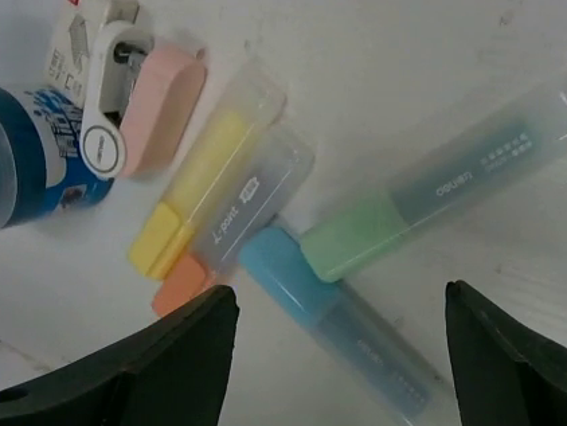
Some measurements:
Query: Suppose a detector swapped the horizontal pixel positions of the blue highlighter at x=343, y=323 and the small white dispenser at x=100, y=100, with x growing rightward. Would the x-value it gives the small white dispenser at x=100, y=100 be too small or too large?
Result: too large
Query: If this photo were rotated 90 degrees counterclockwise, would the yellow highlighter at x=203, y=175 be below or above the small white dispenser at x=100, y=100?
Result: above
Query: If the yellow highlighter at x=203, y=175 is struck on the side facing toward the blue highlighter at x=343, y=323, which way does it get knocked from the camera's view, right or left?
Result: left
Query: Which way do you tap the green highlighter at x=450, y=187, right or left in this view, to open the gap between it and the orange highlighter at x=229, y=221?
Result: right
